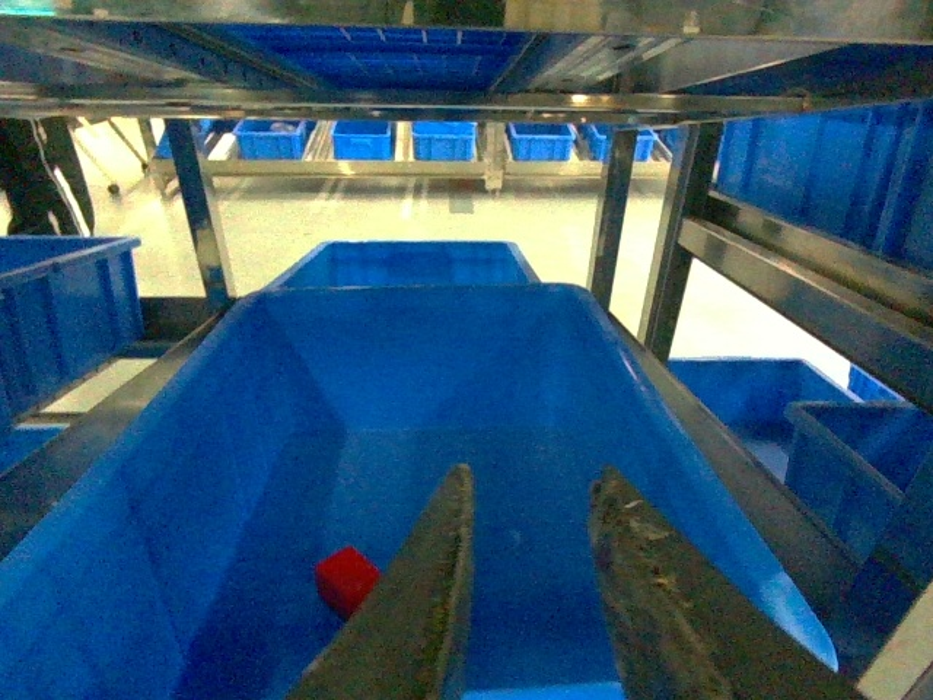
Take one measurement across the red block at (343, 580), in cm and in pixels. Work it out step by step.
Real span ≈ 4.2 cm
Edges: (323, 601), (367, 557)
Span in pixels = sqrt((367 - 323)^2 + (601 - 557)^2) = 62 px
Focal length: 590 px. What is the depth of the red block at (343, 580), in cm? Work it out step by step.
Distance from the camera = focal length * real span / span in pixels = 590 * 4.2 / 62 = 40.0 cm
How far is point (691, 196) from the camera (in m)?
0.884
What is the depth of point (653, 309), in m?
0.970
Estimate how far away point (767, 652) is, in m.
0.064
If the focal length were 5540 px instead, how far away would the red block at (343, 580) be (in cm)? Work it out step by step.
Distance from the camera = focal length * real span / span in pixels = 5540 * 4.2 / 62 = 375.3 cm
